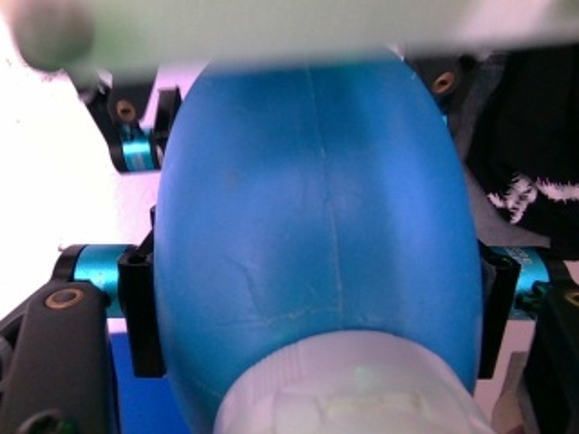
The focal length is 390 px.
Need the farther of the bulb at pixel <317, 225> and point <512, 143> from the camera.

point <512, 143>

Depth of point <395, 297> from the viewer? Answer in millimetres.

64

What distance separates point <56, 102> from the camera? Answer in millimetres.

256

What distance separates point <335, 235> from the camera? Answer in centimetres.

6.4

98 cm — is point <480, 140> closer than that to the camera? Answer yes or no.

Yes.

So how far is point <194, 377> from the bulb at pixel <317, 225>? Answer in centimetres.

3.4

